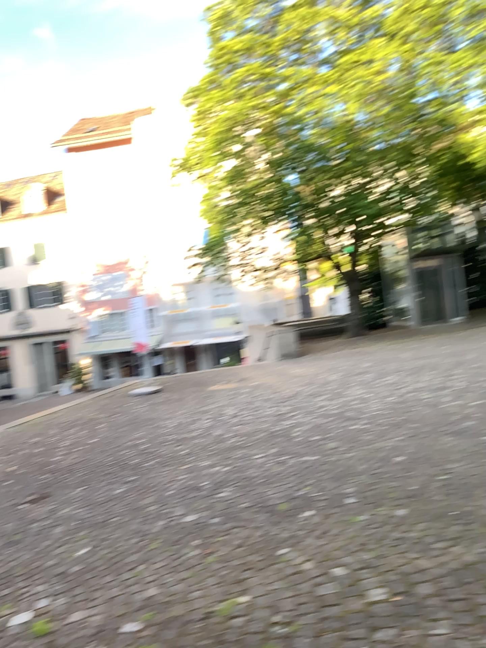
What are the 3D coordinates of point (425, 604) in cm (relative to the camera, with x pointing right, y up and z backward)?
(79, -125, -233)

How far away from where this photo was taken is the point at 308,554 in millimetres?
2992

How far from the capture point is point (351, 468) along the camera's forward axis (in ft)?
14.2

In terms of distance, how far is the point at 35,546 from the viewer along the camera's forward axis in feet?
12.5

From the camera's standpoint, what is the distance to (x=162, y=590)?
9.35 ft

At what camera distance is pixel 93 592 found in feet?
9.67

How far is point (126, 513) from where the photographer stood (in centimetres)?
424

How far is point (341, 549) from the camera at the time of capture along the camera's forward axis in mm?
2990

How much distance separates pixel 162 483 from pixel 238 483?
769 millimetres

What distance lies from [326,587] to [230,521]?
46.7 inches

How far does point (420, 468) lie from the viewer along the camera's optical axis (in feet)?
13.3

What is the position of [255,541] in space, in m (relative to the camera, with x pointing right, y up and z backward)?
(0.08, -1.37, -3.28)

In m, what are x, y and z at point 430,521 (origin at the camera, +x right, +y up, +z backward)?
(1.11, -1.20, -3.17)

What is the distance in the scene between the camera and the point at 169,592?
2807 millimetres
